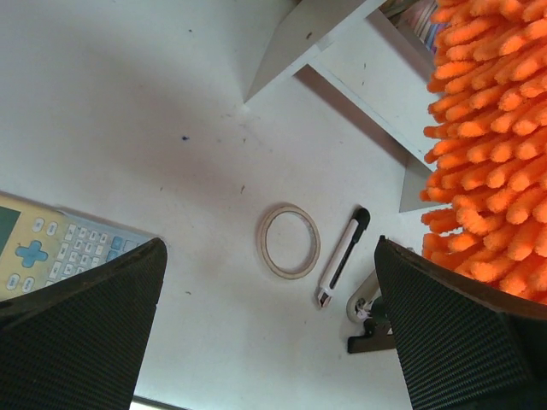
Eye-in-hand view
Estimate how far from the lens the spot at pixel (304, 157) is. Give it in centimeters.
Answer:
47.2 centimeters
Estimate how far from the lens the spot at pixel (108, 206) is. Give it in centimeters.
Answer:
31.9 centimeters
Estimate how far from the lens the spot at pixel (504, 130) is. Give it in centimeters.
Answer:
13.2 centimeters
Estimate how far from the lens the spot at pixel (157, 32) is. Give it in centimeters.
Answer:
38.0 centimeters
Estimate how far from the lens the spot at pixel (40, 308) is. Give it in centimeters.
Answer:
7.5 centimeters
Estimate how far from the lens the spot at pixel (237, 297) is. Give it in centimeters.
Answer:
37.5 centimeters
